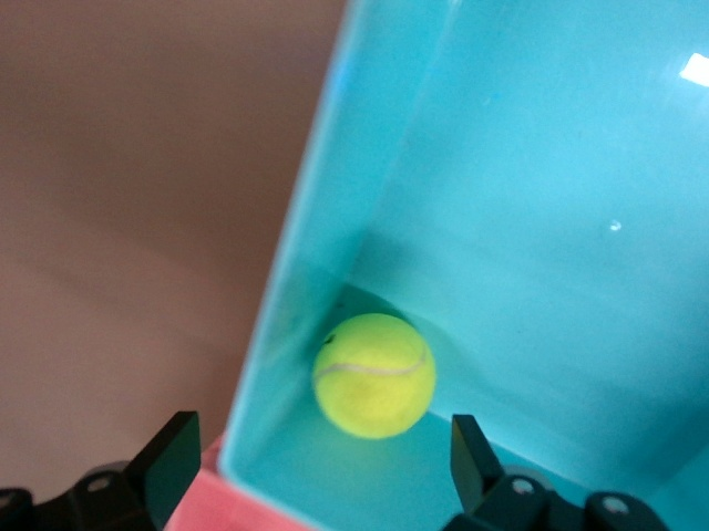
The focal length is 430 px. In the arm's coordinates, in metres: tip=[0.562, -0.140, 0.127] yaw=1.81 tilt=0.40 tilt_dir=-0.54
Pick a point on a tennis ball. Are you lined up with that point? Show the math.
Tennis ball: at (374, 365)
Spot straight below the gripper: (393, 288)
Offset right in the image ~ 0.001 m
Offset up in the image ~ -0.023 m
Image right, in the arm's axes = (cos(yaw), sin(yaw)) = (cos(1.81), sin(1.81)) = (-0.237, 0.972)
Image up, in the arm's axes = (-sin(yaw), cos(yaw)) = (-0.972, -0.237)
Move = offset right * image right + offset up * image up = 0.001 * (-0.237, 0.972) + (-0.023) * (-0.972, -0.237) = (0.022, 0.006) m
Target = tip + move = (0.562, -0.140) + (0.022, 0.006) = (0.584, -0.134) m
Length of the move = sqrt(0.022**2 + 0.006**2) = 0.023 m
Lined up (within 0.02 m)? 0.023 >= 0.02, so no
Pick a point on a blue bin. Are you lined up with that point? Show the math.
Blue bin: at (503, 188)
Spot straight below the gripper: (393, 288)
Offset right in the image ~ 0.059 m
Offset up in the image ~ 0.068 m
Image right, in the arm's axes = (cos(yaw), sin(yaw)) = (cos(1.81), sin(1.81)) = (-0.237, 0.972)
Image up, in the arm's axes = (-sin(yaw), cos(yaw)) = (-0.972, -0.237)
Move = offset right * image right + offset up * image up = 0.059 * (-0.237, 0.972) + 0.068 * (-0.972, -0.237) = (-0.080, 0.041) m
Target = tip + move = (0.562, -0.140) + (-0.080, 0.041) = (0.482, -0.099) m
Length of the move = sqrt((-0.080)**2 + 0.041**2) = 0.090 m
Lined up (within 0.02 m)? 0.090 >= 0.02, so no
